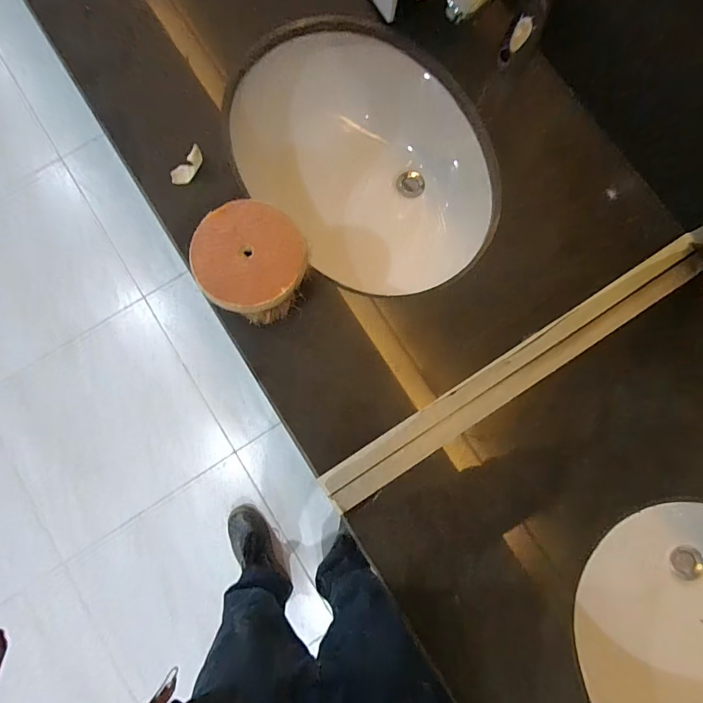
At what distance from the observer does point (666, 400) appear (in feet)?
1.710

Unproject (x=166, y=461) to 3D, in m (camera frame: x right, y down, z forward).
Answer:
(-0.638, 0.380, 1.381)

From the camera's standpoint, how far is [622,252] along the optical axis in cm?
55.7

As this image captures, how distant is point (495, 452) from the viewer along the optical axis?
0.511 meters

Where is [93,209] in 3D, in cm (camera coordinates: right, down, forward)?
(-91.7, -50.5, 142.2)

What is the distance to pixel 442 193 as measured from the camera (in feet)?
2.362

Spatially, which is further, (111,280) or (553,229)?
(111,280)

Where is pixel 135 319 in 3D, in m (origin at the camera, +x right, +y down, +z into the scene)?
(-0.732, -0.109, 1.356)

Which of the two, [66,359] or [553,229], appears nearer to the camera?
[553,229]

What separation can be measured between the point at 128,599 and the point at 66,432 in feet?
1.957

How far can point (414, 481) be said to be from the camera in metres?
0.498

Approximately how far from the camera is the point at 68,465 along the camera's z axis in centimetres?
138.1

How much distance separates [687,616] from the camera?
66.0 cm

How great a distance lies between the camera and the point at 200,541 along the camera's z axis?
125.7cm

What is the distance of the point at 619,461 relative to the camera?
0.531m

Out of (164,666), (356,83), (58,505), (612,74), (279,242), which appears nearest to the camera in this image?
(279,242)

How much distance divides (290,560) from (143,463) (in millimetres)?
612

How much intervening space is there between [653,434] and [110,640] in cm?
142.9

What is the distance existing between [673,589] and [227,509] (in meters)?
1.121

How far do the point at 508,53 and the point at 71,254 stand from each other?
1486 millimetres

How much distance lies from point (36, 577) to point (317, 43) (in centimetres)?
154.1

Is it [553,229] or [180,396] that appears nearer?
[553,229]

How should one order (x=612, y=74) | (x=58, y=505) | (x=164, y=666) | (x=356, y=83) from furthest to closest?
(x=58, y=505), (x=164, y=666), (x=356, y=83), (x=612, y=74)
